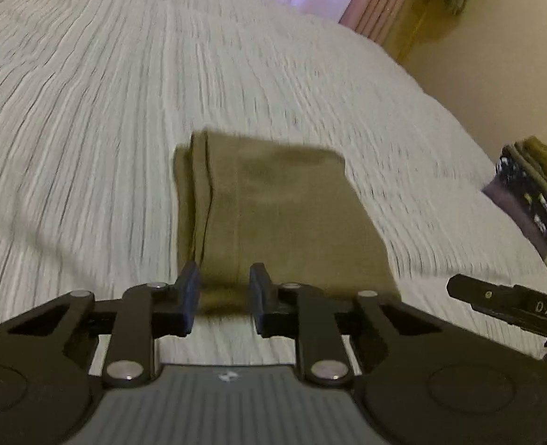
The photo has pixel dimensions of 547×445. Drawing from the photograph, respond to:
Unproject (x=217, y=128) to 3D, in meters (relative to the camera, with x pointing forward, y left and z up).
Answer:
(0.446, 0.074, 0.125)

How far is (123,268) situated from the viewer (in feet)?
0.774

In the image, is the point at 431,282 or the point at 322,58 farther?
the point at 322,58

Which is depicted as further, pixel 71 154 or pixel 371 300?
pixel 71 154

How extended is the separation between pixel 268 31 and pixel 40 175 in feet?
2.855

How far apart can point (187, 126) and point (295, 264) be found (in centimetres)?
24.2

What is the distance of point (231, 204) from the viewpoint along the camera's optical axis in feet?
0.923

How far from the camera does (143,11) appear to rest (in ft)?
2.094

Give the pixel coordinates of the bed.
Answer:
[47,96]

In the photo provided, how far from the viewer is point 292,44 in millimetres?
904

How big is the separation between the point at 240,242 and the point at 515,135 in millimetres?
2008

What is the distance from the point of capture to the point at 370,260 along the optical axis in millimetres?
319

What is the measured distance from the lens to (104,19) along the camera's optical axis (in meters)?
0.531

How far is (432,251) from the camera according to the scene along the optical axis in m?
0.445

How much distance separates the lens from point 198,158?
0.986 ft

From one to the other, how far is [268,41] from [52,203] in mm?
775

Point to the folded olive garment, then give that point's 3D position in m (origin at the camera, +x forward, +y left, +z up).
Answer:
(272, 214), at (0.299, 0.001, 0.007)

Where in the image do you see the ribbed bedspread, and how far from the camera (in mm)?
(24, 96), 293 mm

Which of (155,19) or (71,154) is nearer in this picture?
(71,154)

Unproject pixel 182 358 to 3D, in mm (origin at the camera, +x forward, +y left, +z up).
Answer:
(210, 57, -91)
